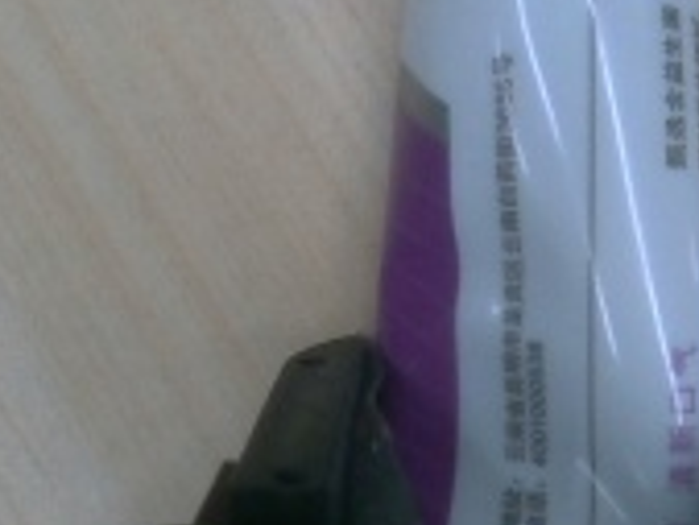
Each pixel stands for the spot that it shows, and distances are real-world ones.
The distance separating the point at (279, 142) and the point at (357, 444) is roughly 1.9 inches.
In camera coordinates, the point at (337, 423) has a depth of 2.9 inches.
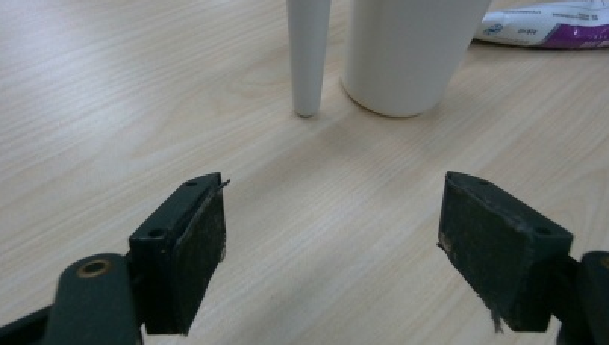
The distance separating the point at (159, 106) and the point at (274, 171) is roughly 3.6 inches.
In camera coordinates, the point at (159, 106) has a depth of 8.4 inches.
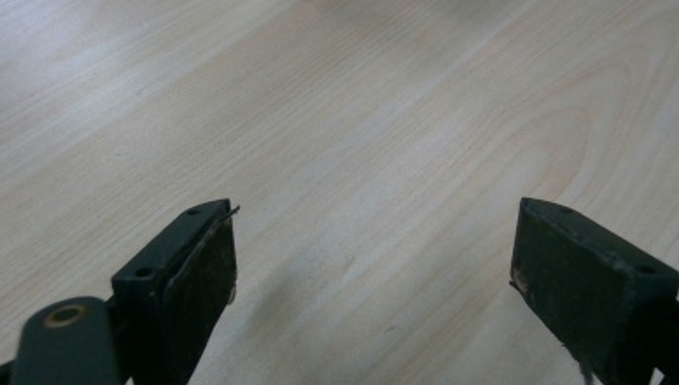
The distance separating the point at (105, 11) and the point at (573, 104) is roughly 8.5 inches.
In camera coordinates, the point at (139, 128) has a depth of 5.9 inches.
